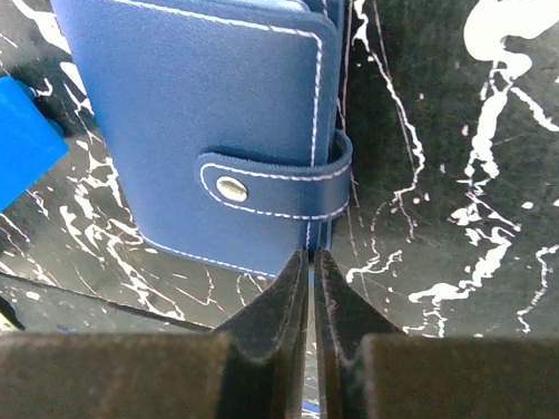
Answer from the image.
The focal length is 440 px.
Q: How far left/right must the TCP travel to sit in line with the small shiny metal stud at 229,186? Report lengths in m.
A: left 0.023 meters
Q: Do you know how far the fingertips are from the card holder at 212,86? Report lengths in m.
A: about 0.069 meters
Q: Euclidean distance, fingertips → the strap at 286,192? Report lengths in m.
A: about 0.037 meters
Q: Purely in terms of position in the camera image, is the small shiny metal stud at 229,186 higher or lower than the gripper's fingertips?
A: higher
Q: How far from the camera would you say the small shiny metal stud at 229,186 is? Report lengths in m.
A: about 0.125 meters
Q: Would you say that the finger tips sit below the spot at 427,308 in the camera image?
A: no
